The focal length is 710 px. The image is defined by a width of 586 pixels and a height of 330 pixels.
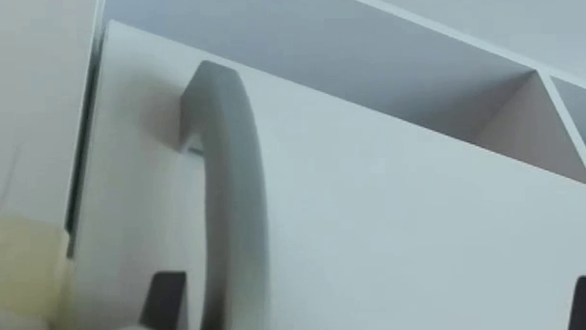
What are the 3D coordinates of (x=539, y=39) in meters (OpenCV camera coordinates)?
(0.157, -0.080, 0.472)

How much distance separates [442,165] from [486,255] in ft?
0.138

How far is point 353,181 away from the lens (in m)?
0.247

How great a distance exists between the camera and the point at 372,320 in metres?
0.207

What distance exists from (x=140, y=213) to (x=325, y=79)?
21.3cm

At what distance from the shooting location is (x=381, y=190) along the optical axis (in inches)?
9.88

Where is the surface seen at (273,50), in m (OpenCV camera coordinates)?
(-0.011, -0.059, 0.369)

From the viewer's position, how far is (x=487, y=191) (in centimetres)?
28.2

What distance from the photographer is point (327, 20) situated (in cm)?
36.1

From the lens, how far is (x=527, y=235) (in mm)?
274

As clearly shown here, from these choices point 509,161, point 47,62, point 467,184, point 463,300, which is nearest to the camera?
point 47,62

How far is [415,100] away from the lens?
0.403 m

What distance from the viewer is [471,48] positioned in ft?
1.254

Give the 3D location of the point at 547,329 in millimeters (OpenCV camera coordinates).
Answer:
(85, 55, 241)

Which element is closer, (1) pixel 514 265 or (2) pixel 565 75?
(1) pixel 514 265

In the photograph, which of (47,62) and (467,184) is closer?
(47,62)

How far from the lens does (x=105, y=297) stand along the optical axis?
0.167 m

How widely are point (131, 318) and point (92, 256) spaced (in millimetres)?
19

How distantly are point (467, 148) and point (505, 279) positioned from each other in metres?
0.065

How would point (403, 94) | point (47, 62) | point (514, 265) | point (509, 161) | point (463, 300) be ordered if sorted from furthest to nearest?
point (403, 94) > point (509, 161) > point (514, 265) > point (463, 300) > point (47, 62)

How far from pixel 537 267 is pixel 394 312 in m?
0.076

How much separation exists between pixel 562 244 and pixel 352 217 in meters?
0.096

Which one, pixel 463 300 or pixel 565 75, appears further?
pixel 565 75
